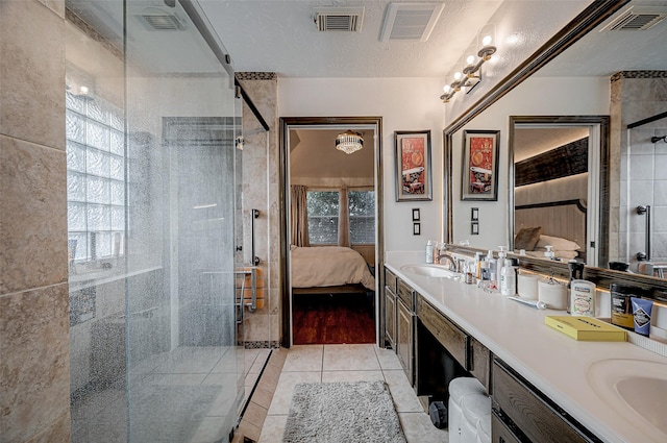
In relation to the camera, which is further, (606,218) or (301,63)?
(301,63)

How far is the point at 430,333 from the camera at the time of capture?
5.23 ft

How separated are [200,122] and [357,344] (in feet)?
7.71

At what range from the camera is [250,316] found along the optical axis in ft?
8.50

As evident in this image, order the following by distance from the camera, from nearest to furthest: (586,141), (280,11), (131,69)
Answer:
(131,69) → (586,141) → (280,11)

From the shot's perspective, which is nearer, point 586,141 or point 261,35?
point 586,141

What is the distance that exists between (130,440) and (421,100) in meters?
2.99

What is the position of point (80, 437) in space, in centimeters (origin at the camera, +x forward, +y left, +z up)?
(92, 84, -72)

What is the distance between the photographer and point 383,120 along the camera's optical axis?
8.75ft

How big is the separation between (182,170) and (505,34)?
2.02 meters

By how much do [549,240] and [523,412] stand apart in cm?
96

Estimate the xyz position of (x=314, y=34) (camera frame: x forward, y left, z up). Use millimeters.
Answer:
(2029, 141, 1366)

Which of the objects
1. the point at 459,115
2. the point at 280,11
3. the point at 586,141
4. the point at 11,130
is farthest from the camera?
the point at 459,115

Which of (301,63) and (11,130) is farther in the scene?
(301,63)

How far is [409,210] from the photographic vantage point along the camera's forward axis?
2.68 meters

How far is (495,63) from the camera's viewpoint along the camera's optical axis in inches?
72.2

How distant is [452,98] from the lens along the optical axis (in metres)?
2.48

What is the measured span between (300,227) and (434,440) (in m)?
4.68

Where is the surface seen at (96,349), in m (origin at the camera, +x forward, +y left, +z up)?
(0.94, 0.80, -0.43)

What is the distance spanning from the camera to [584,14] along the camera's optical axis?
3.81 ft

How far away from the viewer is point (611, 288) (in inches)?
39.0

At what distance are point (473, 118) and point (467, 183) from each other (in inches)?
20.0

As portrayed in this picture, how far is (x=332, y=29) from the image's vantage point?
195cm
